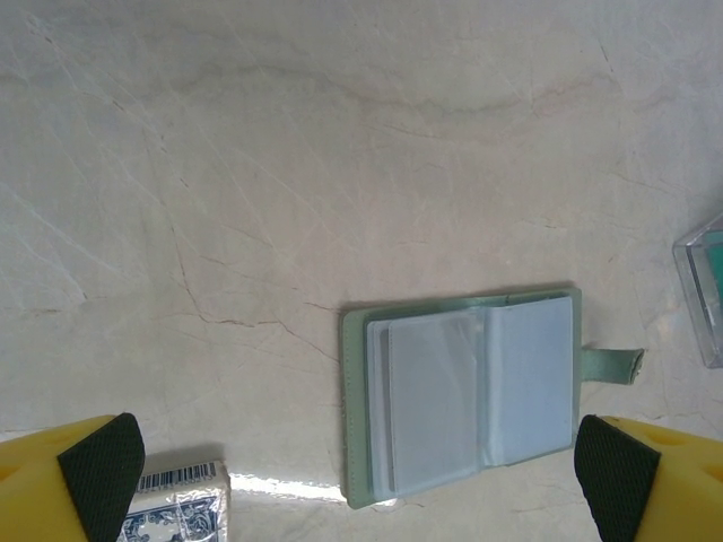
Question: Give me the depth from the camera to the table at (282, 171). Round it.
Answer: Somewhere near 21 cm.

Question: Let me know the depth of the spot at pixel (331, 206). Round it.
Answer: 22 cm.

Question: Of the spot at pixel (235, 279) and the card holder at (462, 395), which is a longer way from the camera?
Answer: The card holder at (462, 395) is further away.

